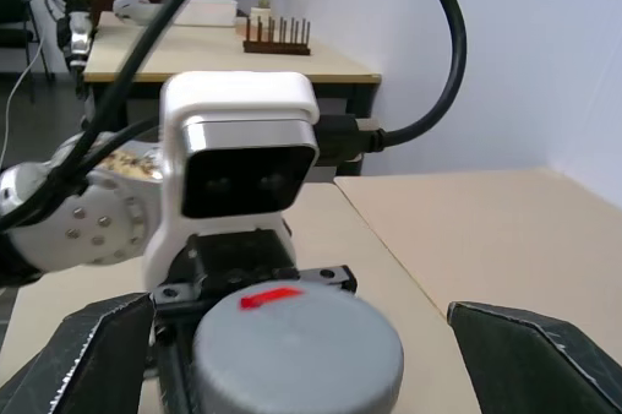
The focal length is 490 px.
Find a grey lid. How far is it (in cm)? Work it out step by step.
Location: (299, 371)
Edges: (196, 363), (402, 363)
Size in the image = 402 - 196 = 206 px
True size ≈ 4.4 cm
Distance = focal length * true size / size in the image = 490 * 4.4 / 206 = 10.5 cm
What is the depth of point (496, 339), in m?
0.09
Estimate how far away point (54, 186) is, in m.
0.17
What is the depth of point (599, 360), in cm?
6.8
